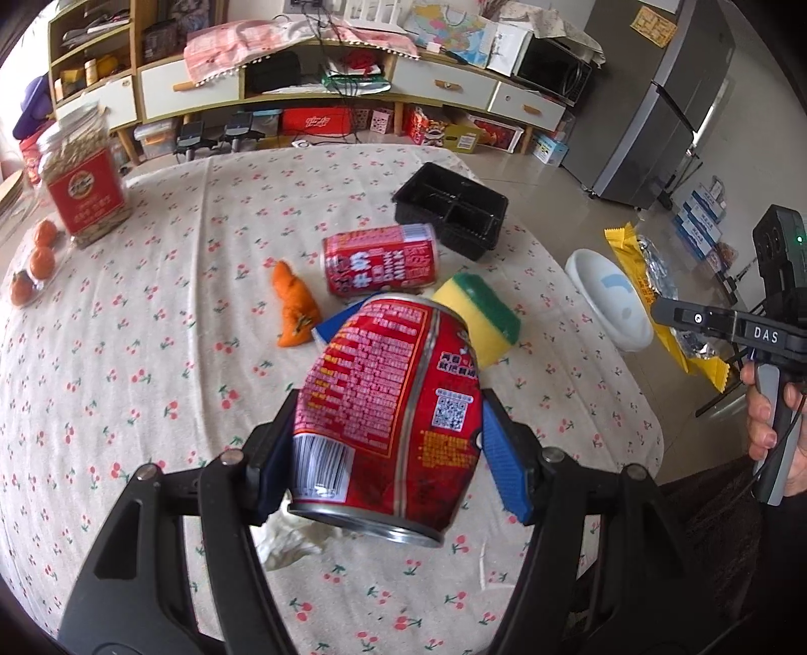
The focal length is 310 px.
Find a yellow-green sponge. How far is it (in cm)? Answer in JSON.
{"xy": [479, 313], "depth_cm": 18.8}
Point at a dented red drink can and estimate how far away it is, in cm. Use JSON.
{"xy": [389, 393], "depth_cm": 9.9}
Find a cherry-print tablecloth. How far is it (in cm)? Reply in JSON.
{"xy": [152, 353], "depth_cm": 18.6}
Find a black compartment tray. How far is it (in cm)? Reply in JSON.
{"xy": [452, 209], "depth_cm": 32.1}
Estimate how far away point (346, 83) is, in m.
0.86
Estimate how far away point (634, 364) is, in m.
0.74
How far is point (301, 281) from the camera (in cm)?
24.0
